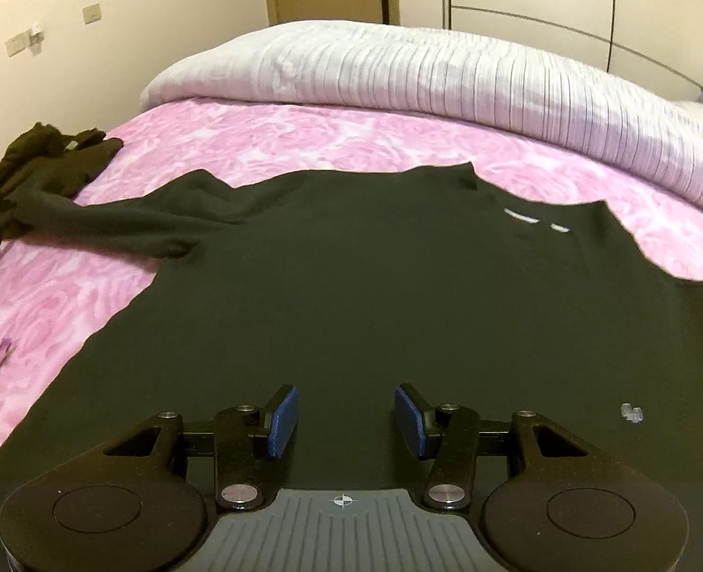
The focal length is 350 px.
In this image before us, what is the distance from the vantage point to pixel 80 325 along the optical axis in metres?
0.19

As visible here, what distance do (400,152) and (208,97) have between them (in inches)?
15.78

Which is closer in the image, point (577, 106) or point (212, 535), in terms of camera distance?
point (212, 535)

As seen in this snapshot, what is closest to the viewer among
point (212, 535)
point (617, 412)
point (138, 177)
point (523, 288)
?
point (212, 535)

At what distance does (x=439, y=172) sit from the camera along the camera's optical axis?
28.0 cm

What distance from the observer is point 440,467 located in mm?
64

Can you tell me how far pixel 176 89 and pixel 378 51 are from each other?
0.36 m

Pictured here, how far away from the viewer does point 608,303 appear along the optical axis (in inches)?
7.59

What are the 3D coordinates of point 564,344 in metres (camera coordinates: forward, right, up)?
(0.173, 0.122, -0.031)

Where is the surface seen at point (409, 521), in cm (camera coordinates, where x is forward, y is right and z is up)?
(4.8, 1.0, -3.8)

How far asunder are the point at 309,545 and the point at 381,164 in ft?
1.06

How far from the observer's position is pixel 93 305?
0.20m

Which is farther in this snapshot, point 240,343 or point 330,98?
point 330,98

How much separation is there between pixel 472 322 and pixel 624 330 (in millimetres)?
112

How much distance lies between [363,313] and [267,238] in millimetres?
91

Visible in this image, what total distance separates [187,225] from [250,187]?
6.8cm

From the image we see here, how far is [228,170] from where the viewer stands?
0.34m

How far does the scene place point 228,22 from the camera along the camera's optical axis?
1165 mm

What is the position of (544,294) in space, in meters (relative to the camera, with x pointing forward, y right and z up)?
(0.202, 0.124, -0.003)

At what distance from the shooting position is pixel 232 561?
3.7 centimetres

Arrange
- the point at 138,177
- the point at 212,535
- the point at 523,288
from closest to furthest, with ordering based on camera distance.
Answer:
the point at 212,535 < the point at 523,288 < the point at 138,177

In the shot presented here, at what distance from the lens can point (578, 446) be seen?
0.06 m
